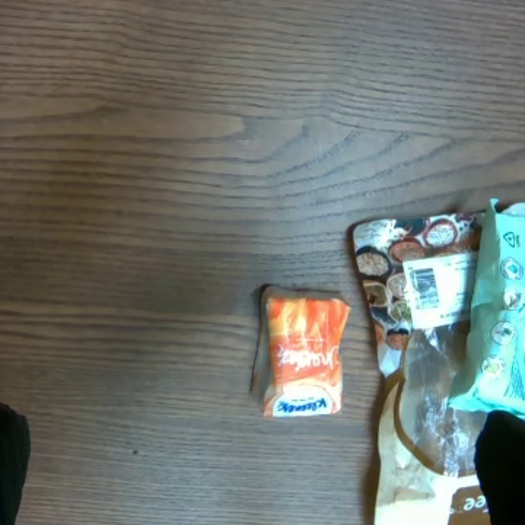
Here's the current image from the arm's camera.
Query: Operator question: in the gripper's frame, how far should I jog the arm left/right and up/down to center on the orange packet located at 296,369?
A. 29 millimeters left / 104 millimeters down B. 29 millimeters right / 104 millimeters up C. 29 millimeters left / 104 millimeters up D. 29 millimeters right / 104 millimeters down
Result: D
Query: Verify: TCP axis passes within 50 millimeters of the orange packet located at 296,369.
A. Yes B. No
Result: B
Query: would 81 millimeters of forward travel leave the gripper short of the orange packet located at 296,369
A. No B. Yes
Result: B
